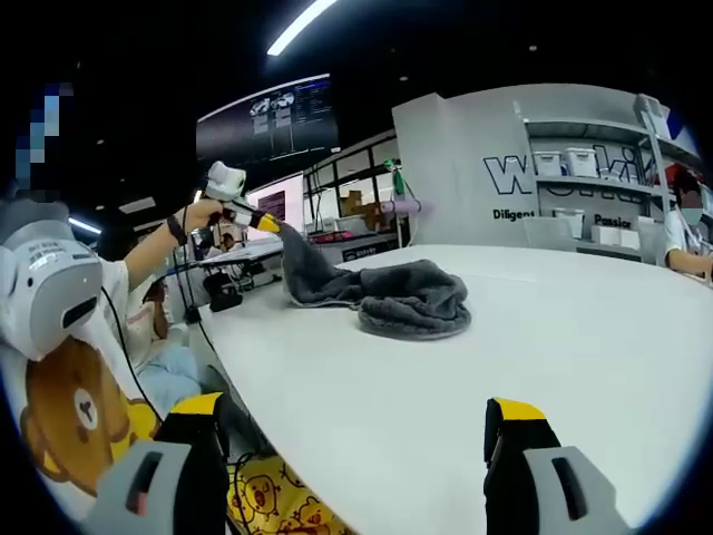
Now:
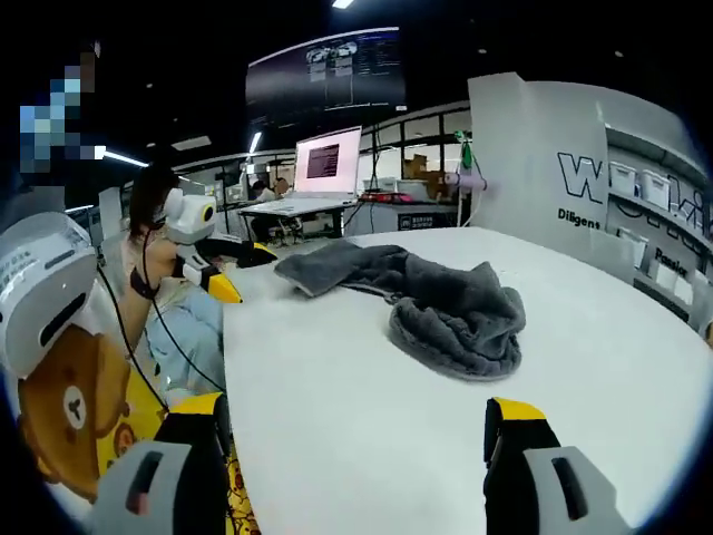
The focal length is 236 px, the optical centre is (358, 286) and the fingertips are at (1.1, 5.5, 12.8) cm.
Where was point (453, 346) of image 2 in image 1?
[413, 317]
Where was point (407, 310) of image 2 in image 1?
[370, 304]
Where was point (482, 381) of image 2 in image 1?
[445, 337]
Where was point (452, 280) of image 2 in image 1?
[399, 271]
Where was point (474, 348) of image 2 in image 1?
[428, 313]
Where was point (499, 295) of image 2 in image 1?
[438, 272]
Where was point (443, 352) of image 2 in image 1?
[407, 324]
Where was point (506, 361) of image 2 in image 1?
[459, 319]
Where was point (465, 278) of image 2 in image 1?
[408, 266]
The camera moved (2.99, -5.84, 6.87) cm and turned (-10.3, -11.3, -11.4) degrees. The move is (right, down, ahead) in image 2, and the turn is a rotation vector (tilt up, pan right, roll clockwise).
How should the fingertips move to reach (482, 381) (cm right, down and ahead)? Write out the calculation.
In image 1: (445, 337)
Lens distortion: too large to triangulate
Depth: about 21.7 cm
Right of the camera: about 13.6 cm
Down from the camera: about 10.5 cm
From the fingertips = (right, down, depth) - fingertips = (13.6, 10.5, 21.7) - (1.1, 5.5, 12.8) = (12.5, 5.0, 8.9) cm
Between the fingers? no
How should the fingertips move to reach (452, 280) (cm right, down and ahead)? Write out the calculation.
In image 1: (399, 271)
Lens distortion: small
With the camera's turn undone = (399, 271) rotated by (10.3, 11.3, 11.4) degrees = (458, 240)
Disparity in y = 240 - 280 = -40 px
Pixels from centre = 240 - 286 = -46 px
Depth = (focal length * move down - pixels from centre * move ahead) / disparity = (236 * (-5.84) - (-46) * 6.87) / (-40) = (-1378.24 - (-316.02)) / (-40) = -1062.22 / (-40) = 26.6 cm
Right of the camera: about 11.3 cm
Down from the camera: about -0.7 cm
From the fingertips = (right, down, depth) - fingertips = (11.3, -0.7, 26.6) - (1.1, 5.5, 12.8) = (10.2, -6.2, 13.8) cm
Between the fingers? no
